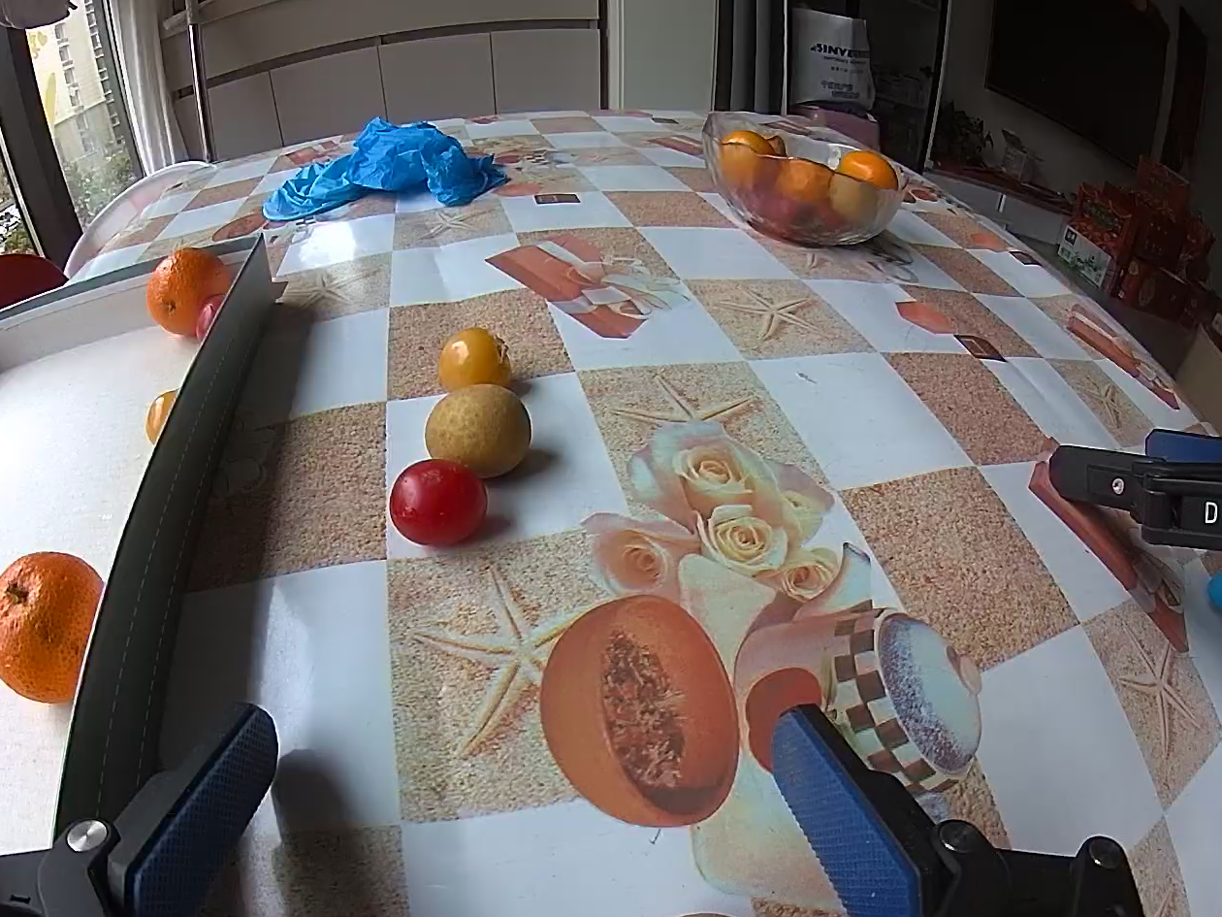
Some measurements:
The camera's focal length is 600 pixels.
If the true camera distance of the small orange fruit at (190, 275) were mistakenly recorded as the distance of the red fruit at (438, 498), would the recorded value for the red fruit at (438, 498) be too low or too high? too high
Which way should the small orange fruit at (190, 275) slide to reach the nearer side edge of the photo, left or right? left
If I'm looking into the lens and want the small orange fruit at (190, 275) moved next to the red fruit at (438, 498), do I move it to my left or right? left
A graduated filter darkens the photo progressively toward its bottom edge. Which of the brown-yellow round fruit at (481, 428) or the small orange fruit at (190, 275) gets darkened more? the brown-yellow round fruit
